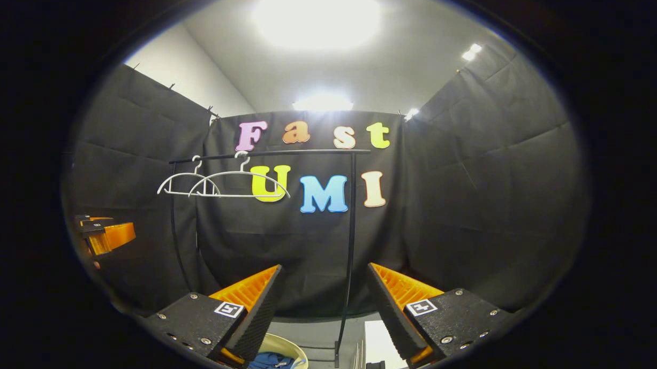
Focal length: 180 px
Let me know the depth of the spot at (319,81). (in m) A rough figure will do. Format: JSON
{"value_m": 2.3}
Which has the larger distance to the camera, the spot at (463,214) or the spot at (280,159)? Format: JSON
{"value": "spot at (280,159)"}
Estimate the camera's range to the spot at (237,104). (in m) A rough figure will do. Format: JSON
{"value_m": 2.3}
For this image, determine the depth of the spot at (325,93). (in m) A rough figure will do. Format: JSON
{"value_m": 2.6}
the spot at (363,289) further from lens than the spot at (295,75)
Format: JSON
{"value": false}
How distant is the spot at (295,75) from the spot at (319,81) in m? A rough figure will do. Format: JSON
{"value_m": 0.4}
